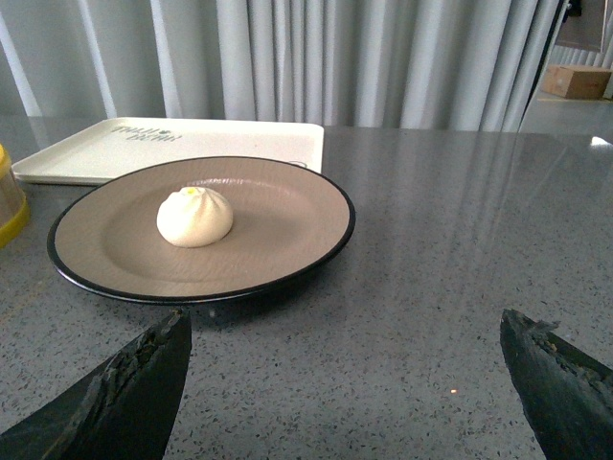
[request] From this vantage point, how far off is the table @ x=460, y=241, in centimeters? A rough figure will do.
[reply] Close to 37cm.
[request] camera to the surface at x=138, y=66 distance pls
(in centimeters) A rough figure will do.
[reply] Around 71cm.
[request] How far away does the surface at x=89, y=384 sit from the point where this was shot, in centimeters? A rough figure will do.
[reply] Around 7cm.
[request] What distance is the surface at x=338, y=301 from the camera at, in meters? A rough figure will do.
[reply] I'd say 0.29m.
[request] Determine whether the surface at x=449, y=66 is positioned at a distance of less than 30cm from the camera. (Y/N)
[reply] N.
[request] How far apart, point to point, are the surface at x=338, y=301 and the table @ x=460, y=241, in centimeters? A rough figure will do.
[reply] Estimated: 16cm.
